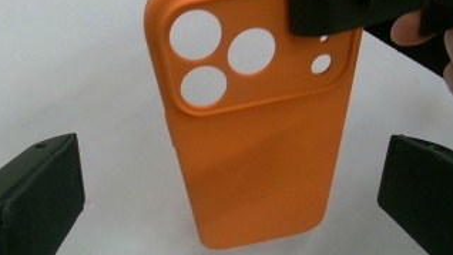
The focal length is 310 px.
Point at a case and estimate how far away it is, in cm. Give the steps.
Location: (257, 113)
Opposite edges: (167, 120), (353, 80)
Size in the image = sqrt((353 - 167)^2 + (120 - 80)^2) = 190 px
Physical size ≈ 7.4 cm
Depth = focal length * physical size / size in the image = 310 * 7.4 / 190 = 12.1 cm
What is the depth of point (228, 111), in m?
0.12
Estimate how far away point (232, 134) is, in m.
0.13
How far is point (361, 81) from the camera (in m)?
0.35
